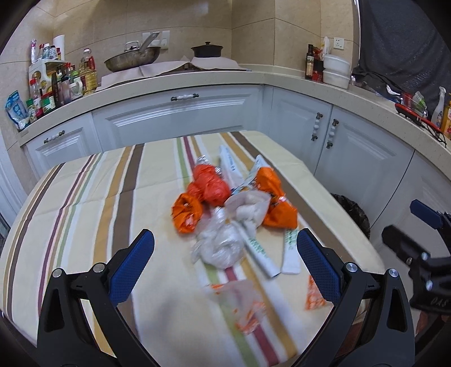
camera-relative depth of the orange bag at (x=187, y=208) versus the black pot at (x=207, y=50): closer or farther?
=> Closer.
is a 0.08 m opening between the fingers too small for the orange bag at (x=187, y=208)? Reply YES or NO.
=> NO.
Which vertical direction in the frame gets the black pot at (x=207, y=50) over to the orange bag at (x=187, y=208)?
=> Down.
